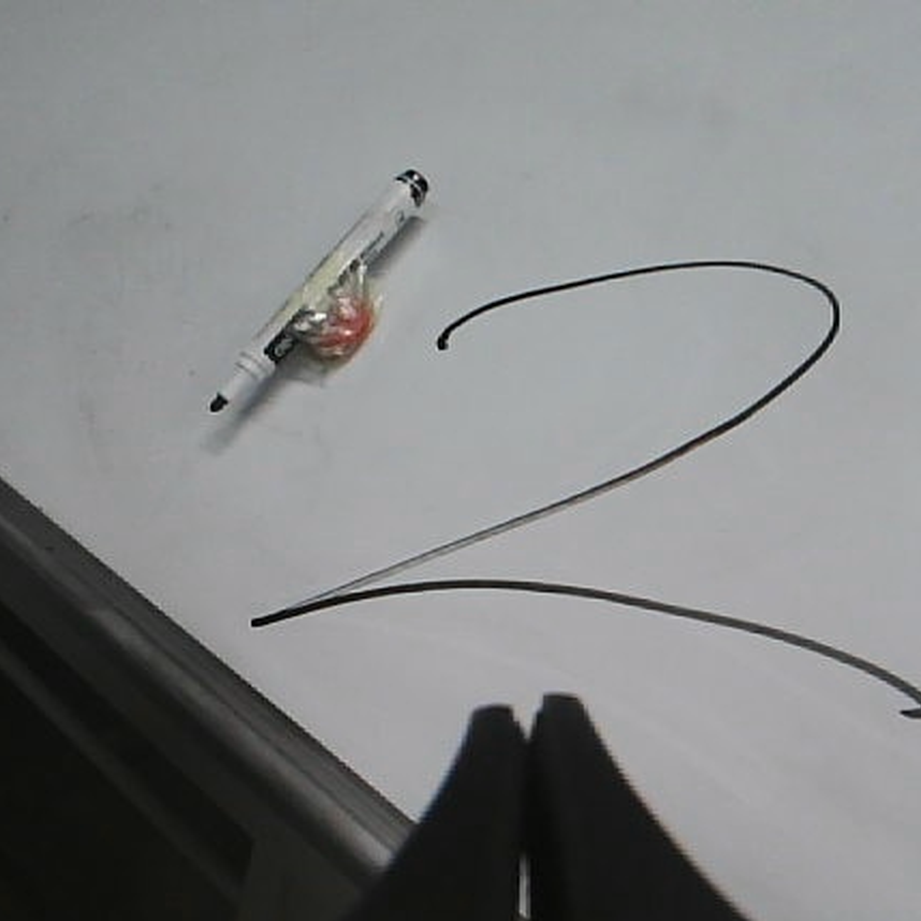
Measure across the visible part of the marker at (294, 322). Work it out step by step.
Physical size ≈ 13.6 cm
Endpoints: (215, 411), (424, 178)
Apparent size = sqrt((424 - 215)^2 + (411 - 178)^2) = 313 px
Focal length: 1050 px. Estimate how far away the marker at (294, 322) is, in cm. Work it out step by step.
Distance = focal length * physical size / apparent size = 1050 * 13.6 / 313 = 45.6 cm
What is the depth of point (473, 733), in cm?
10.3
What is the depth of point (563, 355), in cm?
41.7
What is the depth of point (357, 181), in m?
0.50
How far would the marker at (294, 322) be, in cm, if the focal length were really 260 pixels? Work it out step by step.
Distance = focal length * physical size / apparent size = 260 * 13.6 / 313 = 11.3 cm
